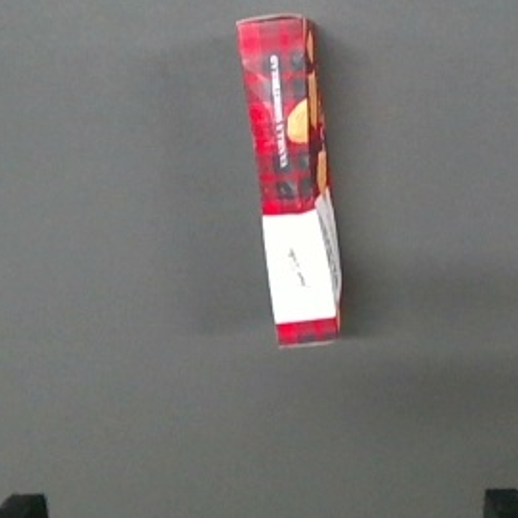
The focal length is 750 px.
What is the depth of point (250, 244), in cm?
58.8
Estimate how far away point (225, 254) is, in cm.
59.1
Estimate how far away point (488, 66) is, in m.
0.547
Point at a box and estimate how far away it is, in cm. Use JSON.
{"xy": [275, 41], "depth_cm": 45.9}
